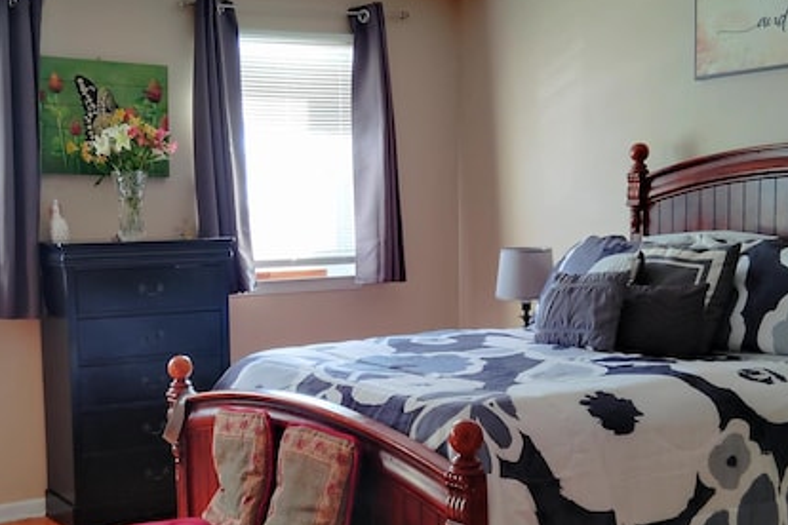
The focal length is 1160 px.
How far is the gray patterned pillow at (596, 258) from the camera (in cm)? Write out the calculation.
Edges: (557, 262), (640, 256)
True size ≈ 30.1 cm
Apparent size = √((640 - 557)² + (262 - 256)²) = 83 px
Distance = focal length × true size / apparent size = 1160 × 30.1 / 83 = 420.7 cm
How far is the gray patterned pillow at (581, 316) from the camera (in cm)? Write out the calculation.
Edges: (537, 310), (622, 310)
True size ≈ 27.5 cm
Apparent size = 622 - 537 = 85 px
Distance = focal length × true size / apparent size = 1160 × 27.5 / 85 = 375.3 cm
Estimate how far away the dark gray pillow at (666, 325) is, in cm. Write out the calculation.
Edges: (618, 321), (706, 321)
True size ≈ 27.6 cm
Apparent size = 706 - 618 = 88 px
Distance = focal length × true size / apparent size = 1160 × 27.6 / 88 = 363.8 cm
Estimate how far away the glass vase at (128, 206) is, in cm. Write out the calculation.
Edges: (130, 171), (130, 241)
True size ≈ 29.9 cm
Apparent size = 241 - 171 = 70 px
Distance = focal length × true size / apparent size = 1160 × 29.9 / 70 = 495.5 cm
